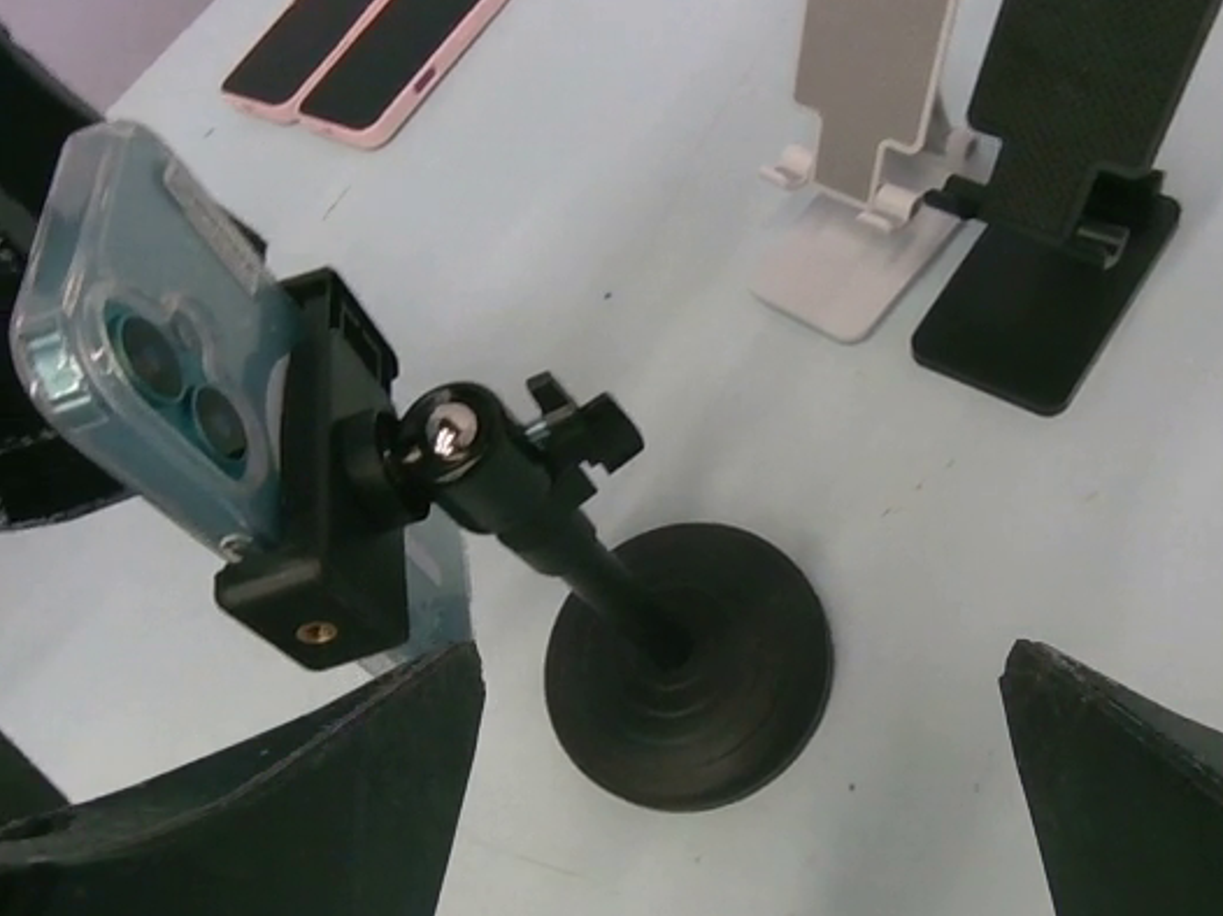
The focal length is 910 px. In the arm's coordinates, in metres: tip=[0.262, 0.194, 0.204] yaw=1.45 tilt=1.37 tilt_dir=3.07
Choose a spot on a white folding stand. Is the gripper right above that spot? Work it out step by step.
White folding stand: pixel (889, 145)
Where the gripper would land: (879, 845)
Gap right in the image: about 0.032 m
Gap up in the image: about 0.246 m
Image right, in the arm's axes = (cos(yaw), sin(yaw)) = (cos(1.45), sin(1.45)) = (0.121, 0.993)
Image up, in the arm's axes = (-sin(yaw), cos(yaw)) = (-0.993, 0.121)
Move = gap right * image right + gap up * image up = 0.032 * (0.121, 0.993) + 0.246 * (-0.993, 0.121) = (-0.240, 0.062) m
Target = tip + move = (0.262, 0.194) + (-0.240, 0.062) = (0.022, 0.256) m
Length of the move = sqrt((-0.240)^2 + 0.062^2) = 0.248 m
Lined up (within 0.02 m)? 0.248 >= 0.02, so no
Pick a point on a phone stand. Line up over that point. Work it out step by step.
Phone stand: pixel (1086, 75)
Where the gripper would land: (879, 845)
Gap right in the image: about 0.098 m
Gap up in the image: about 0.221 m
Image right, in the arm's axes = (cos(yaw), sin(yaw)) = (cos(1.45), sin(1.45)) = (0.121, 0.993)
Image up, in the arm's axes = (-sin(yaw), cos(yaw)) = (-0.993, 0.121)
Move = gap right * image right + gap up * image up = 0.098 * (0.121, 0.993) + 0.221 * (-0.993, 0.121) = (-0.208, 0.124) m
Target = tip + move = (0.262, 0.194) + (-0.208, 0.124) = (0.054, 0.318) m
Length of the move = sqrt((-0.208)^2 + 0.124^2) = 0.242 m
Already lined up (within 0.02 m)? 0.242 >= 0.02, so no
